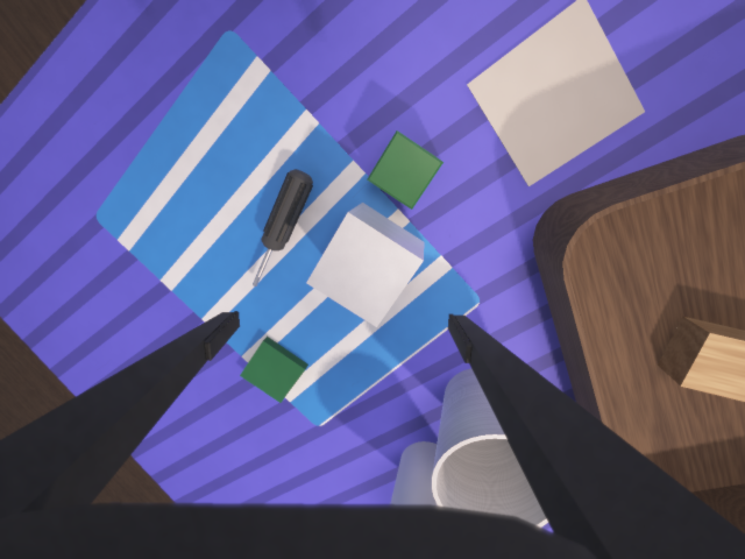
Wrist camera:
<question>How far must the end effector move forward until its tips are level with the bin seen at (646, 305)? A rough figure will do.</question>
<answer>0.12m</answer>
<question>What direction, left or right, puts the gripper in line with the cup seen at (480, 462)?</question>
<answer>Right</answer>
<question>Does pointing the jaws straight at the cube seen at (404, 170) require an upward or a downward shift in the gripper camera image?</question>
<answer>Up</answer>
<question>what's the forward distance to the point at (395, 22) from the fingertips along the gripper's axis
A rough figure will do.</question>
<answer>0.14m</answer>
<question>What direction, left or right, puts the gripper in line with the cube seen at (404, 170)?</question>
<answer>Right</answer>
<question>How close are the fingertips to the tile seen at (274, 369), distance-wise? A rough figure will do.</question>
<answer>0.21m</answer>
